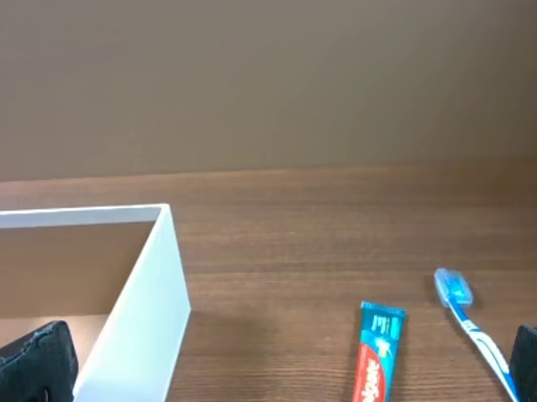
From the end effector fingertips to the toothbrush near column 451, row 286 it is 31.2 centimeters.
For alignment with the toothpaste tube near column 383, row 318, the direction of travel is right.
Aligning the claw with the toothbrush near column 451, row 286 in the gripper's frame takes 12.0 centimeters right and 16.7 centimeters down.
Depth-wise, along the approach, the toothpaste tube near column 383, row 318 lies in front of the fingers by 20.1 centimeters.
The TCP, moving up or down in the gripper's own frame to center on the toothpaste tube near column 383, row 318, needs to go 17.1 centimeters down.
